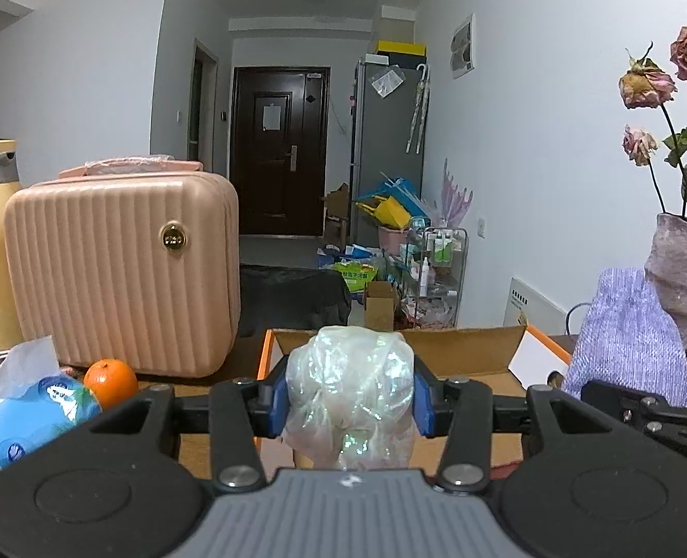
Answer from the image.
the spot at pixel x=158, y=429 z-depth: 7.5 centimeters
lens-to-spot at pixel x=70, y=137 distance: 214.9 centimeters
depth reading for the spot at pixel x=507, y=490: 5.3 centimeters
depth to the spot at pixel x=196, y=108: 336.3 centimeters
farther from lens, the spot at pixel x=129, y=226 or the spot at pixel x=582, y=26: The spot at pixel x=582, y=26
